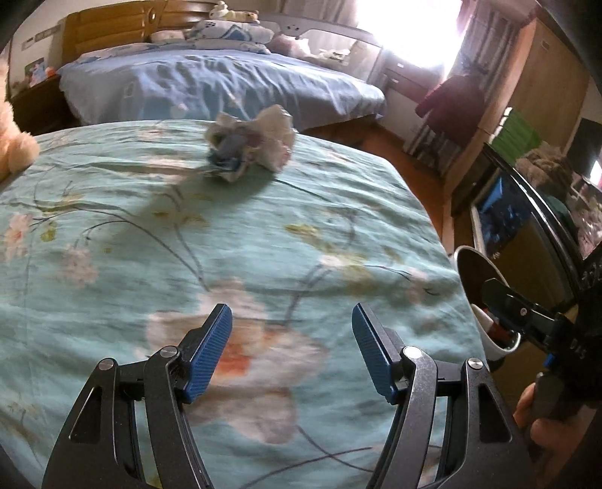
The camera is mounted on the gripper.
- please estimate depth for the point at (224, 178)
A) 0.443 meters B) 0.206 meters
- B) 0.206 meters
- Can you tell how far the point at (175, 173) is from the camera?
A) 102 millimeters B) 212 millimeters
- B) 212 millimeters
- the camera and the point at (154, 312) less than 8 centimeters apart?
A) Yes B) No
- B) No
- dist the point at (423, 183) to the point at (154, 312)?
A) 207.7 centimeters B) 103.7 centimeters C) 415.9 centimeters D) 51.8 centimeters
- A) 207.7 centimeters
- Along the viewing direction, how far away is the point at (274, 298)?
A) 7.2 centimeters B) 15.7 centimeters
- B) 15.7 centimeters
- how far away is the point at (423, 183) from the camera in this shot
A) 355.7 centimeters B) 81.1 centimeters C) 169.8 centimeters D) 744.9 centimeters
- C) 169.8 centimeters
